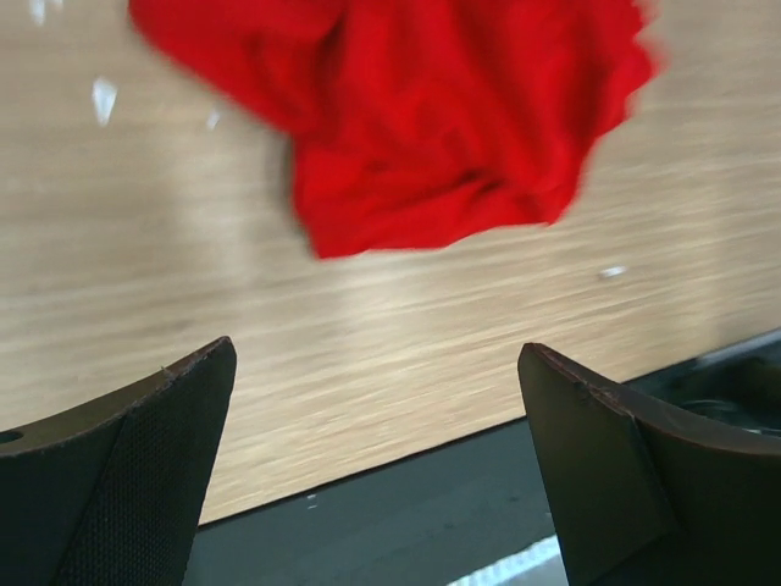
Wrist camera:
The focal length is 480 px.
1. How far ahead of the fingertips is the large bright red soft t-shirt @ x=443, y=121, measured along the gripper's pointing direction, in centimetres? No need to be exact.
13 cm.
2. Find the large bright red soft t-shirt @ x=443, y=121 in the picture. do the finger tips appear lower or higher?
Lower.
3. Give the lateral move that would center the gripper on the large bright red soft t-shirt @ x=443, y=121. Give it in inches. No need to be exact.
Right: 1 in.
